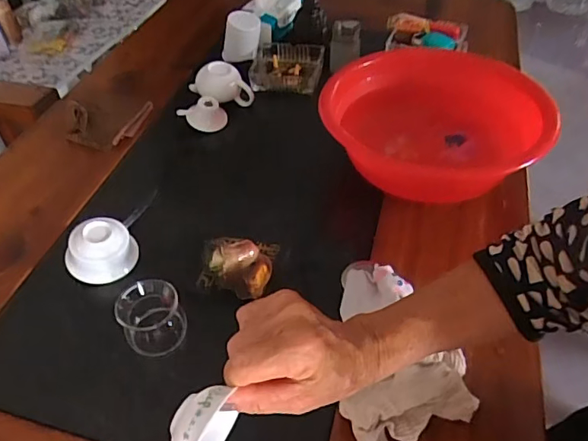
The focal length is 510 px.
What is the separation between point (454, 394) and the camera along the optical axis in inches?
18.58

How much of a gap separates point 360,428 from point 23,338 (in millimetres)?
363

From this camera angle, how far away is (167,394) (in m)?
0.495

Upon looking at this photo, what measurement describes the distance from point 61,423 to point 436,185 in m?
0.474

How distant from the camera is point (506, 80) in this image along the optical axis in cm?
72.5

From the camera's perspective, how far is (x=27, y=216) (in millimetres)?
683

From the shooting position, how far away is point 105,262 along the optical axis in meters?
0.598

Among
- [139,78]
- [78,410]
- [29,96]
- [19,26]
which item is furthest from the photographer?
[19,26]

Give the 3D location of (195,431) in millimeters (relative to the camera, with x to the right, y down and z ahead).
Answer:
(-56, 120, 285)

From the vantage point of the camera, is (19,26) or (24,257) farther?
(19,26)

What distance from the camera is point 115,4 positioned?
1474mm

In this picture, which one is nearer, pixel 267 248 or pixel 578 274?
pixel 578 274

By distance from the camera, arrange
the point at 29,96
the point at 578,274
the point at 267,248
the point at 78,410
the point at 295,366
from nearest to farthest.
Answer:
the point at 295,366 → the point at 578,274 → the point at 78,410 → the point at 267,248 → the point at 29,96

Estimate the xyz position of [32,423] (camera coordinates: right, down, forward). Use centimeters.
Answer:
(-25.2, 19.5, 47.9)

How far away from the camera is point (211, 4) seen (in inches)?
43.65

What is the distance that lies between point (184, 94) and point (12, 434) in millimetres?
588

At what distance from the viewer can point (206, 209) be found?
71.5cm

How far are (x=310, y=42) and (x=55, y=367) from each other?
719 millimetres

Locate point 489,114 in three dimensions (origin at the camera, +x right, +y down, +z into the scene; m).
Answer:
(0.275, -0.149, 0.720)

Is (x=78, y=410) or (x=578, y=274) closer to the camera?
(x=578, y=274)

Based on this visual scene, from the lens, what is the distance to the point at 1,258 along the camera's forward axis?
617mm

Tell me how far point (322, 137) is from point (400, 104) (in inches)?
5.16

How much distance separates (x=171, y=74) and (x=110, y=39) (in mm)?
600
